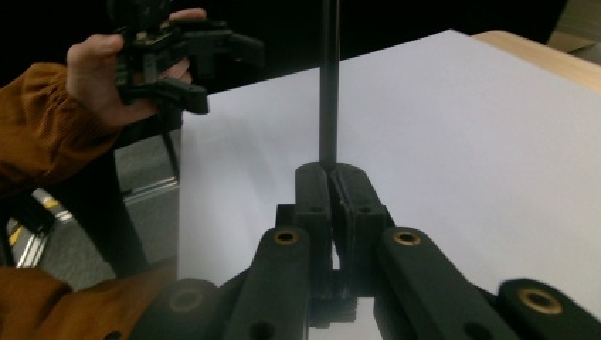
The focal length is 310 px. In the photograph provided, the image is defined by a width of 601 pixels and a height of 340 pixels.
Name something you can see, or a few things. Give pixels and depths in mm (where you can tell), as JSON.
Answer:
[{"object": "pen", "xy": [326, 78]}, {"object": "white table cover", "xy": [459, 142], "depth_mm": 336}]

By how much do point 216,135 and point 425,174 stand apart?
0.897 ft

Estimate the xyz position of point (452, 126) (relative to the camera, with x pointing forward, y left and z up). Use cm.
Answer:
(35.8, -18.0, 5.1)

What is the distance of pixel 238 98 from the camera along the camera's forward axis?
494 mm

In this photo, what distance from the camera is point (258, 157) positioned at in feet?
1.23

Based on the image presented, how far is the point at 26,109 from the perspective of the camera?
0.32 meters

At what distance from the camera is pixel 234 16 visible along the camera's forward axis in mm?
761

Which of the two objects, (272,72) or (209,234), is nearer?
(209,234)

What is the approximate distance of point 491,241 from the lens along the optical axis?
24.7 cm

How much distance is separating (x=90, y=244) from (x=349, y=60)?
1.32 m

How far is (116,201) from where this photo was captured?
18.48 inches

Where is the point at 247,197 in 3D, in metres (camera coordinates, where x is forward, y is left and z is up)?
(0.327, 0.055, -0.029)

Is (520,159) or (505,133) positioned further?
(505,133)

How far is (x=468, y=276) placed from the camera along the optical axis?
22.9 cm

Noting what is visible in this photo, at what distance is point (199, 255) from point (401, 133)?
0.849 feet

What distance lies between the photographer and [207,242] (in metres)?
0.29

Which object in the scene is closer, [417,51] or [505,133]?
[505,133]

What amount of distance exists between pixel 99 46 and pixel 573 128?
47.3 cm
